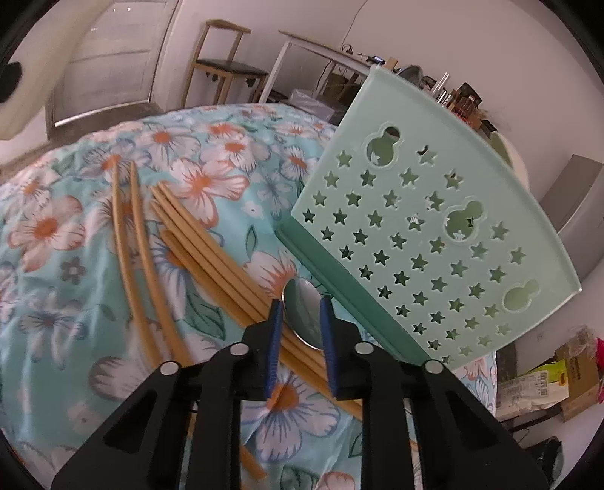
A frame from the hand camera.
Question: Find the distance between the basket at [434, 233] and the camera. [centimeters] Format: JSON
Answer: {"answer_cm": 11}

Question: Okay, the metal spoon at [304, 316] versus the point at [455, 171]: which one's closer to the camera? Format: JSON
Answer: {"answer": "point at [455, 171]"}

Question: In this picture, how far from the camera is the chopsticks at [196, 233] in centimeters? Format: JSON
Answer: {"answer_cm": 14}

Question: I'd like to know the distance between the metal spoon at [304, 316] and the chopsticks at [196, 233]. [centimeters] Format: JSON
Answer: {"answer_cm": 8}

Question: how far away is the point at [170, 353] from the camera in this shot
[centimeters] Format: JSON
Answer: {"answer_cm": 9}

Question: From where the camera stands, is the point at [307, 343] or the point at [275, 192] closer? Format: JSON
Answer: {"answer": "point at [307, 343]"}

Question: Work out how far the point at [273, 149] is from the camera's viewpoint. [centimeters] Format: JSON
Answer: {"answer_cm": 23}

